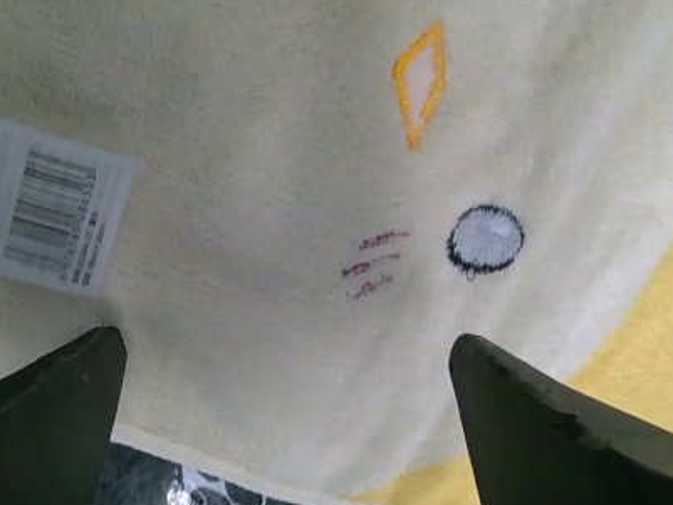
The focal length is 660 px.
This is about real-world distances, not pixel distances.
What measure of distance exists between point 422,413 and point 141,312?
0.277 feet

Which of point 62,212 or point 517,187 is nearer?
point 62,212

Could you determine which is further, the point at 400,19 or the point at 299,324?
the point at 299,324

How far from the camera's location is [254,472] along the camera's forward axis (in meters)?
0.177

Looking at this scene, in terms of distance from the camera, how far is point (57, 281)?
0.141 m

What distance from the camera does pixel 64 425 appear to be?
109mm

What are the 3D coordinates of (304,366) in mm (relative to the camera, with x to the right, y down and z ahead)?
(-8, 29, 168)

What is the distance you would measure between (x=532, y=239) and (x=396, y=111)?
0.173 feet

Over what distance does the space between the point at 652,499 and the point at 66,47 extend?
4.77 inches

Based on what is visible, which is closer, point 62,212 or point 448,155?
point 62,212

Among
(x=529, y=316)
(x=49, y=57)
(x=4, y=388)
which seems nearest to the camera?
(x=4, y=388)

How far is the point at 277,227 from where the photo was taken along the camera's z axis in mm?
152

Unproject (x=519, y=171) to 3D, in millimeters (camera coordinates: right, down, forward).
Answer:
(45, -20, 165)

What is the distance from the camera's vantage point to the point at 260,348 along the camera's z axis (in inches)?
6.39

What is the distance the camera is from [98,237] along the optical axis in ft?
0.460

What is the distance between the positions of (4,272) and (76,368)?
1.45 inches

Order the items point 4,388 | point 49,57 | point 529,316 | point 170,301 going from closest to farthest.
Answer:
point 4,388, point 49,57, point 170,301, point 529,316

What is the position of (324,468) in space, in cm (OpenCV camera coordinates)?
(-0.3, 6.1, 18.3)

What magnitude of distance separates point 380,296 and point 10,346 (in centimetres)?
8.9

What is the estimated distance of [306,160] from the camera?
0.148 m

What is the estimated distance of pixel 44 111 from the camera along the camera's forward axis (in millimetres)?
128

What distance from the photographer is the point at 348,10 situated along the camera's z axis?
0.452 ft

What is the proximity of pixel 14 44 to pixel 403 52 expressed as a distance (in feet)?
0.261
